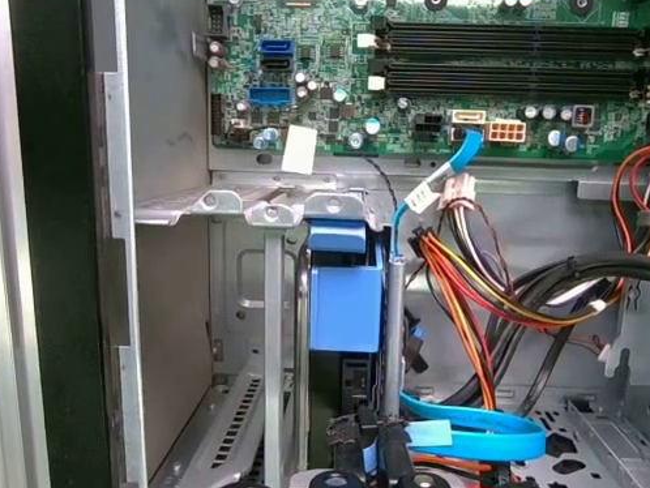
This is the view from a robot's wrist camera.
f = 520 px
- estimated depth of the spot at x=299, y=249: 16 cm.
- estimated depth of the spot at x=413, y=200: 24 cm.
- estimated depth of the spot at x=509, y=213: 30 cm.
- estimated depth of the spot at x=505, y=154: 28 cm.
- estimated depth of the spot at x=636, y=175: 28 cm.
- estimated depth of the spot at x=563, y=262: 26 cm.
